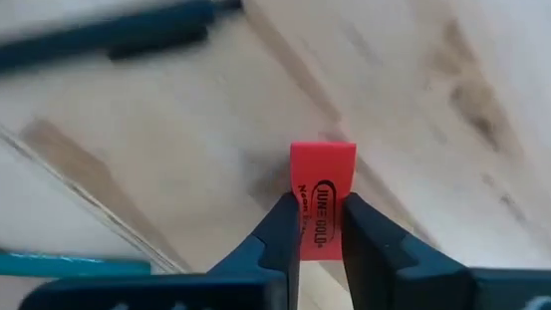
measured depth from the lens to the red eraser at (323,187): 10.1 centimetres
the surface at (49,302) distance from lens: 3.6 centimetres
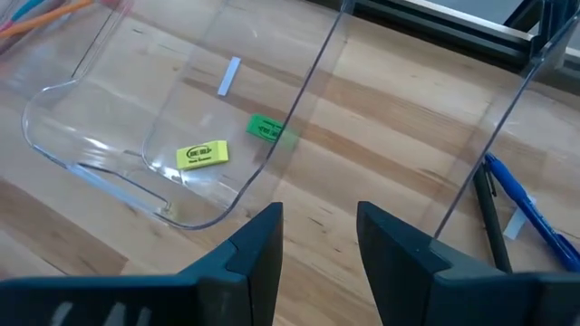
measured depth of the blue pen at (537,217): 23.4 centimetres
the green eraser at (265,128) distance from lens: 28.0 centimetres
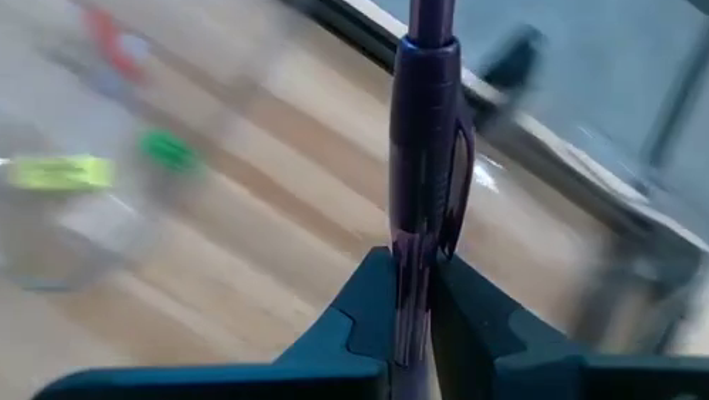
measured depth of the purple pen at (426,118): 7.7 centimetres
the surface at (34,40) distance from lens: 33.0 centimetres
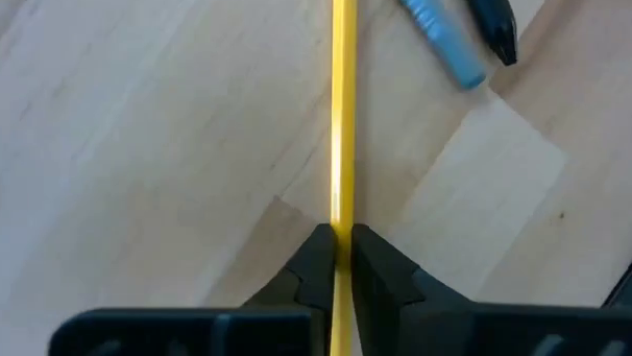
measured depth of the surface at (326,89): 9.1 centimetres
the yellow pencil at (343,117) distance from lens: 9.1 centimetres
